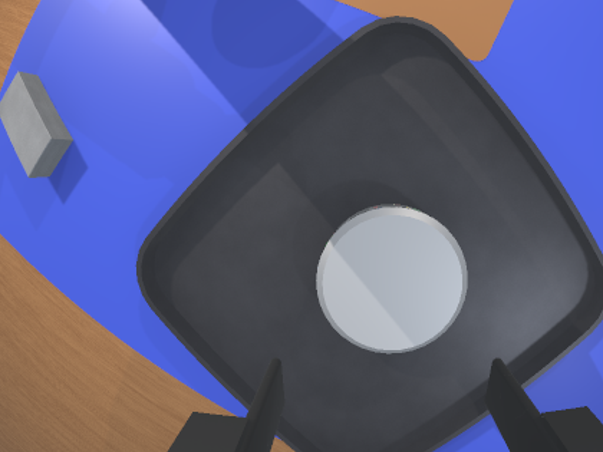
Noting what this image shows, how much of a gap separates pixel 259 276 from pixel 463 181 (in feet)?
0.47

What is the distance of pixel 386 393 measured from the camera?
0.767 feet

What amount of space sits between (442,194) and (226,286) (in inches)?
6.08

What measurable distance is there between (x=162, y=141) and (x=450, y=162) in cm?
19.3

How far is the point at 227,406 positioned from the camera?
26.3 centimetres

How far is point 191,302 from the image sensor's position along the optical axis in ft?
0.83

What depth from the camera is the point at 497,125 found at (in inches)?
7.87

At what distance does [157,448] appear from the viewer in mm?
1379

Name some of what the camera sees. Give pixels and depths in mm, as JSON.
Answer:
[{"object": "can", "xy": [391, 279], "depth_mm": 189}, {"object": "block", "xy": [33, 125], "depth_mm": 238}, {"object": "tray", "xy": [340, 164], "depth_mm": 222}]

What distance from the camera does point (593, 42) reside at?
179mm

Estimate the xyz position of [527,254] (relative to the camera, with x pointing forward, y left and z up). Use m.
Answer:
(0.205, -0.146, -0.015)

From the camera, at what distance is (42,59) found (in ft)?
0.86

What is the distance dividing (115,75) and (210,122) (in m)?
0.10

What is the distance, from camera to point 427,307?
0.19 metres

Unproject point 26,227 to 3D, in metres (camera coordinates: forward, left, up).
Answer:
(0.283, 0.263, 0.008)
